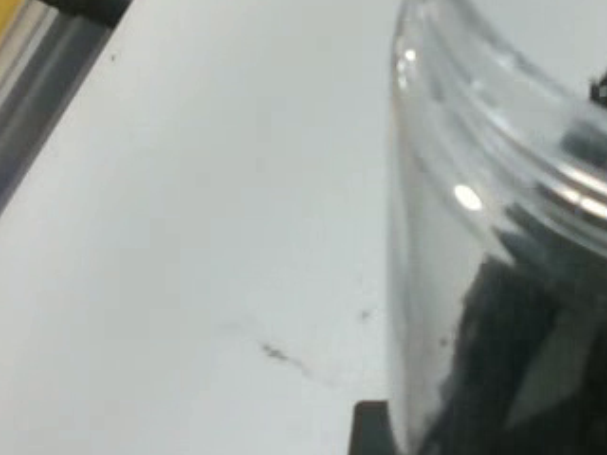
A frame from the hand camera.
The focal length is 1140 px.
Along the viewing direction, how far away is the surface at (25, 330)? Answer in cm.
73.3
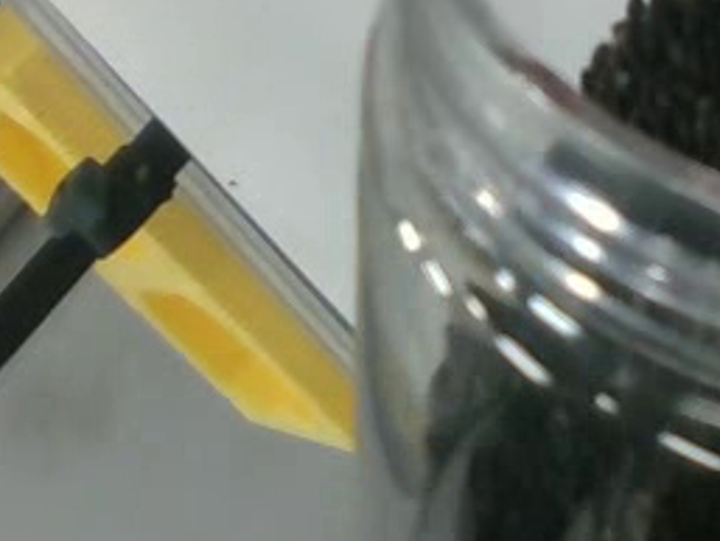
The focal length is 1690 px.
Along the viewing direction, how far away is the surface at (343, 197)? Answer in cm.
60.2
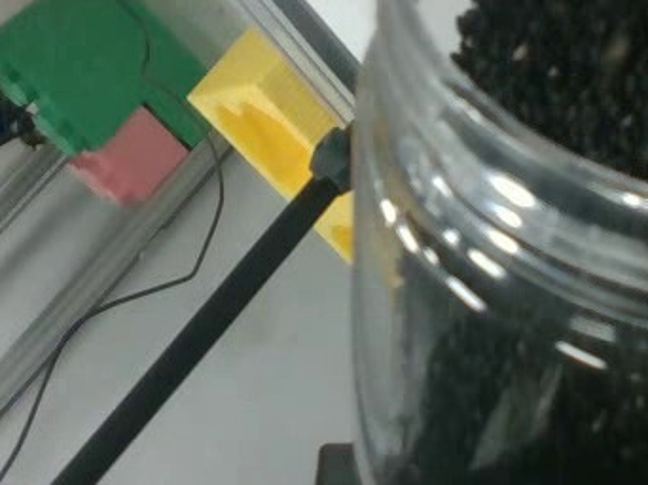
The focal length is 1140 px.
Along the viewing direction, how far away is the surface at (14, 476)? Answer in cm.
199.2
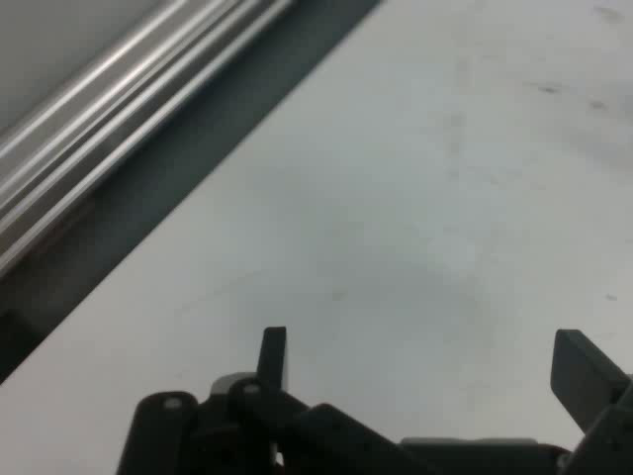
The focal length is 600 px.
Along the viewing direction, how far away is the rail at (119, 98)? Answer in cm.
41.6
